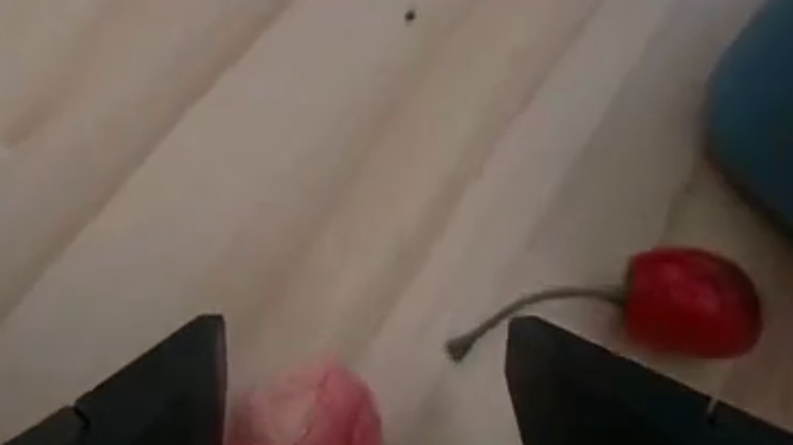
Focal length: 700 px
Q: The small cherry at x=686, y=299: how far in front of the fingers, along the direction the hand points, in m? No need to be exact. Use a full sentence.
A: The approach-axis offset between the TCP and the small cherry at x=686, y=299 is 0.02 metres.
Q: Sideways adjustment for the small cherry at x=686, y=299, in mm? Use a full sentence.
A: Laterally, the small cherry at x=686, y=299 lies away from the gripper tips by 59 millimetres right.
